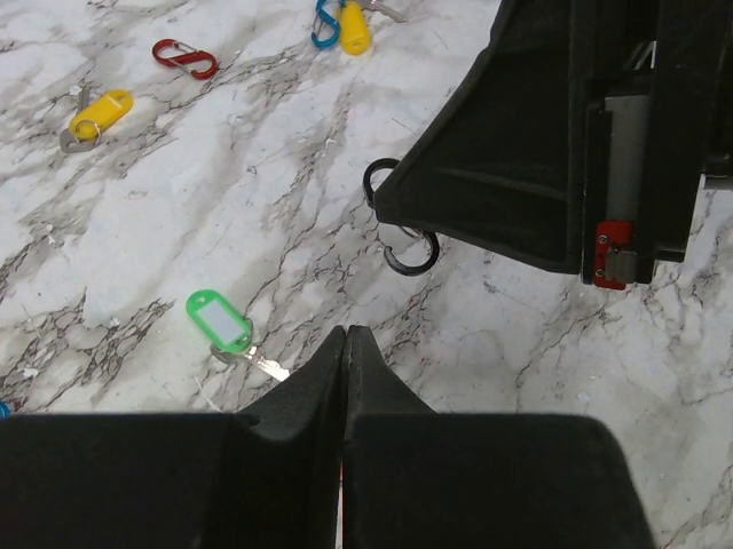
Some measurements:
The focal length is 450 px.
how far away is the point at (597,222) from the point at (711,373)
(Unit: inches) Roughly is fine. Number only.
9
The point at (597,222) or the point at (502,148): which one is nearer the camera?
point at (597,222)
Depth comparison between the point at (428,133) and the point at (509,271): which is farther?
point at (509,271)
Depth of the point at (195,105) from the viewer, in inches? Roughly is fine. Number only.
13
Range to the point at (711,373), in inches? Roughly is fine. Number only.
11
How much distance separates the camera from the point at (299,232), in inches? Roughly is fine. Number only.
12
